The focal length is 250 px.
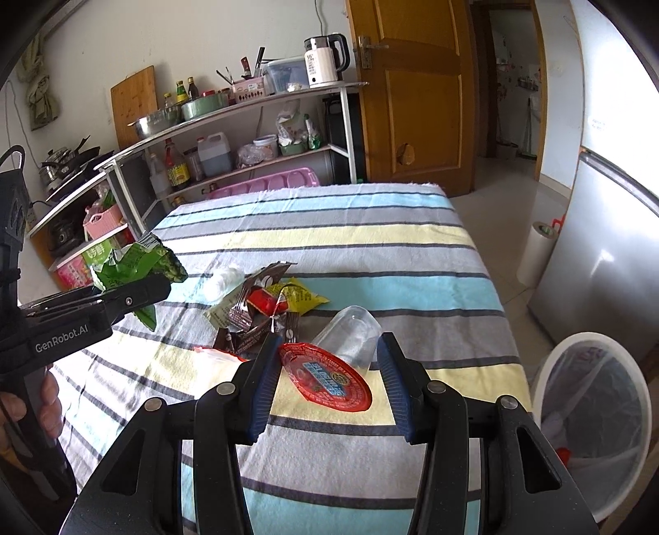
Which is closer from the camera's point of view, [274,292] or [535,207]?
[274,292]

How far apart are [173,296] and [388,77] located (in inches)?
49.21

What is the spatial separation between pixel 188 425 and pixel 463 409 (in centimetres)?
8.7

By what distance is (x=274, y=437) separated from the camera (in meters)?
0.145

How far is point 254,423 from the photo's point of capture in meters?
0.068

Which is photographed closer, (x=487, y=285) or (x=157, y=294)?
(x=157, y=294)

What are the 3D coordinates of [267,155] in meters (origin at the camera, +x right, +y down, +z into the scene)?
(-0.304, -0.616, 1.154)

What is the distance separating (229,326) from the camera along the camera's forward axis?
222mm

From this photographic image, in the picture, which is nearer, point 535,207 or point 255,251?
point 255,251

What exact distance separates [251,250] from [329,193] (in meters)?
0.183

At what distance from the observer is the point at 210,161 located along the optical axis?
42.51 inches

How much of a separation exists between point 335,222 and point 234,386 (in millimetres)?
297

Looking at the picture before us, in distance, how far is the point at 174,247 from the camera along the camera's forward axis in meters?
0.374

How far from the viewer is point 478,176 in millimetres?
1725

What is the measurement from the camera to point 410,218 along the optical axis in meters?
0.332

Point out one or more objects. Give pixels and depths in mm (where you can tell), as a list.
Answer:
- clear plastic cup (350, 338)
- clear liner (593, 412)
- paper roll (535, 255): 730 mm

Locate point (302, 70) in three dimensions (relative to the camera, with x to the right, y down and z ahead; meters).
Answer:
(-0.120, -0.952, 0.877)

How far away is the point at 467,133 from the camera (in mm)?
1190
